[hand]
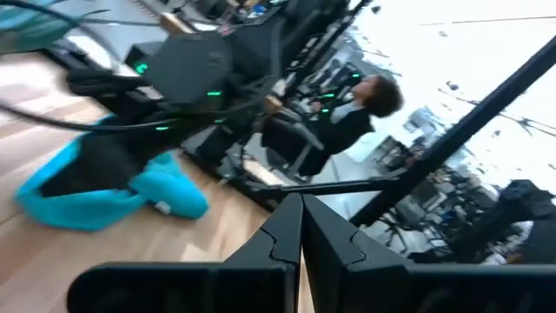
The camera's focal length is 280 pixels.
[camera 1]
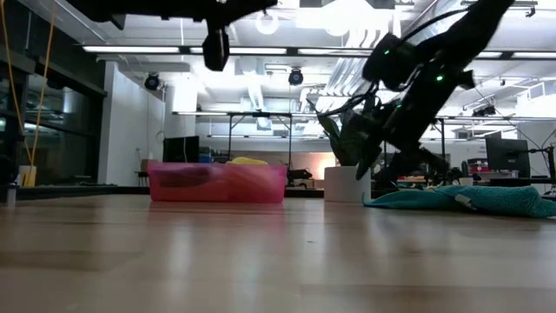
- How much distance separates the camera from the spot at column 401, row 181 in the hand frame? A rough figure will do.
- 0.6m
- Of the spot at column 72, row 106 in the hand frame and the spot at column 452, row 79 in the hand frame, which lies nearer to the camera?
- the spot at column 72, row 106 in the hand frame
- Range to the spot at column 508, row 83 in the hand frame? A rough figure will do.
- 0.5m
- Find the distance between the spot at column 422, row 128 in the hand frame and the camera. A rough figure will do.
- 4.2m
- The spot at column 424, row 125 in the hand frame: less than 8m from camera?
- yes
